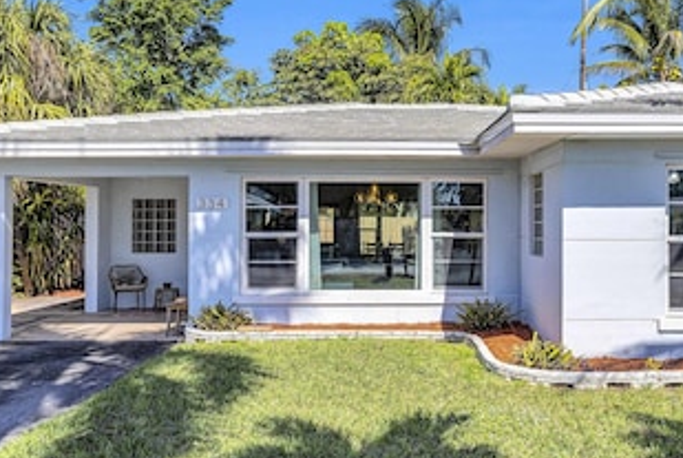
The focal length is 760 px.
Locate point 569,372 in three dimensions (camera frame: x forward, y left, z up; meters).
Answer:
(8.06, -2.50, -1.57)

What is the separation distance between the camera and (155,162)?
11624mm

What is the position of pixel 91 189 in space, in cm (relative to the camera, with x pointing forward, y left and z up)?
(1496, 470, 76)

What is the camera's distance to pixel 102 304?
15.4 meters

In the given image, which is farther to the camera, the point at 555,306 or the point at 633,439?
the point at 555,306

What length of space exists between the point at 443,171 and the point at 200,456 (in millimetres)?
6946

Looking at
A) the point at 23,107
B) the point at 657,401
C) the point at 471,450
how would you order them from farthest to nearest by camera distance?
1. the point at 23,107
2. the point at 657,401
3. the point at 471,450

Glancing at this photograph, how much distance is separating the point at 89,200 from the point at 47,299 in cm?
347

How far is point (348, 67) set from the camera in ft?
116

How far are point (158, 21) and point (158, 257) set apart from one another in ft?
76.7

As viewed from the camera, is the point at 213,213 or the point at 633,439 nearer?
the point at 633,439

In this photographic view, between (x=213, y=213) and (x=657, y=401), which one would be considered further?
(x=213, y=213)

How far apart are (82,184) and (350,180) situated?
239 inches

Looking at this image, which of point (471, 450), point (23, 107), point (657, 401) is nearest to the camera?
point (471, 450)

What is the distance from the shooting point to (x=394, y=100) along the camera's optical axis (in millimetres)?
33316

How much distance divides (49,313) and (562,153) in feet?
34.8

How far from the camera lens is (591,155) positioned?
8.71 metres

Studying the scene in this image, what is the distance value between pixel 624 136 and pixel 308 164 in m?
5.04

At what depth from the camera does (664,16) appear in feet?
84.5

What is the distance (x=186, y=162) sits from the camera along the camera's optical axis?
38.4ft

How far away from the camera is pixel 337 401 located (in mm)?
7464

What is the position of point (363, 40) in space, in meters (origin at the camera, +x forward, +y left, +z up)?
(35.50, -1.12, 8.84)

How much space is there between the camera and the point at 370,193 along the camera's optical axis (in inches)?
469
